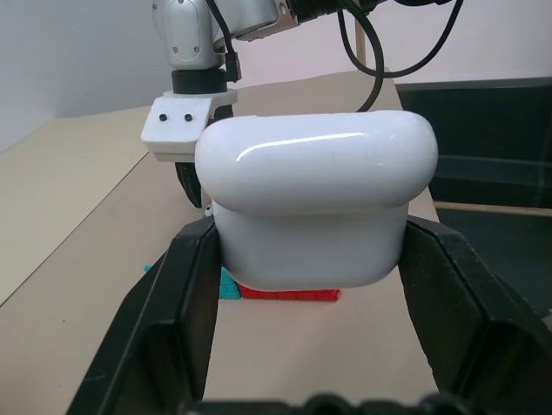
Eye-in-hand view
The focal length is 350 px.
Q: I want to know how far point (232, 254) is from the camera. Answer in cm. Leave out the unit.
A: 9.0
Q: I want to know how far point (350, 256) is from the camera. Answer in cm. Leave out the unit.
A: 8.8
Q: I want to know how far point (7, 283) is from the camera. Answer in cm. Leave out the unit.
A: 32.2
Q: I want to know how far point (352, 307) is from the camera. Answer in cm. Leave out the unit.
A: 22.6
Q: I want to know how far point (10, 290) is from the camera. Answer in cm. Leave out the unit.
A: 31.3
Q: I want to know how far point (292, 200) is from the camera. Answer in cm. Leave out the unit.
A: 7.3
